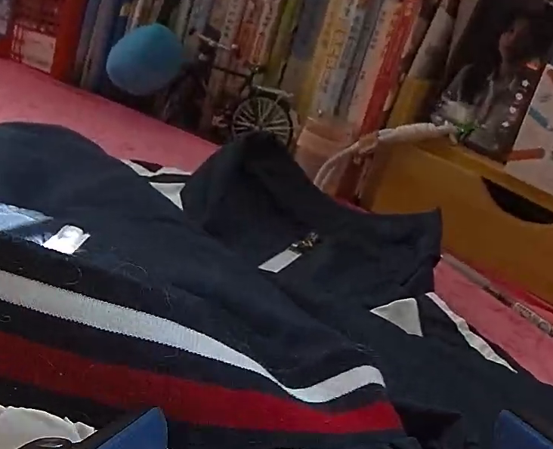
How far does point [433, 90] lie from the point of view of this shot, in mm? Depth: 484 millimeters.
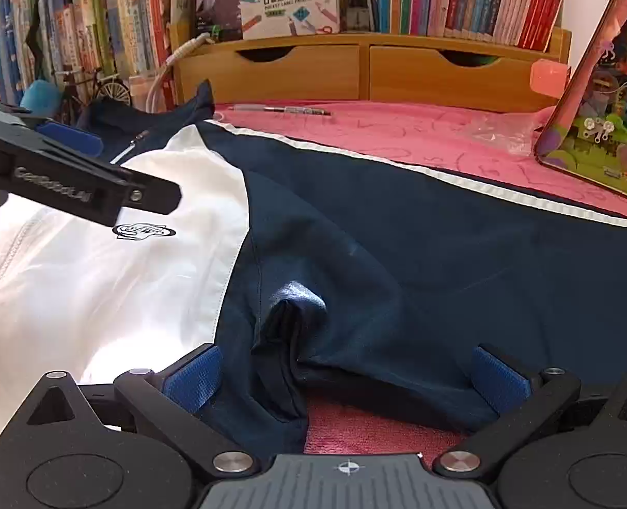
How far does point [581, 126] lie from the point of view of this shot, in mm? Depth: 263 millimeters.
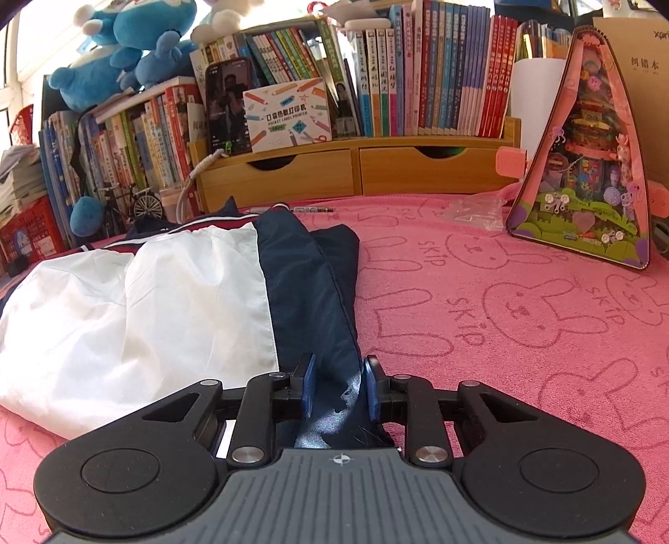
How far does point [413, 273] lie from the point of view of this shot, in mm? Depth: 266 millimeters.
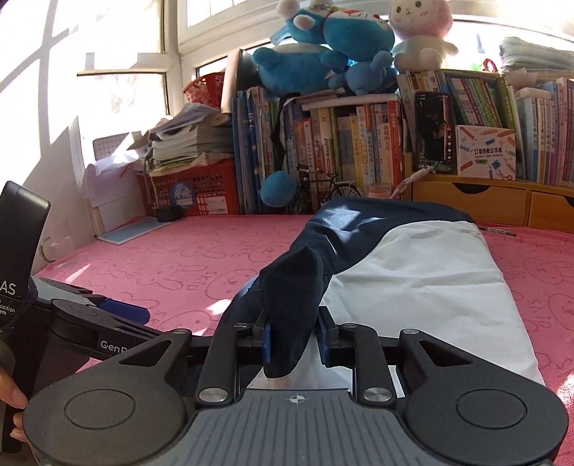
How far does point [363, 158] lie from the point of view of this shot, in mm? Depth: 547 millimeters.
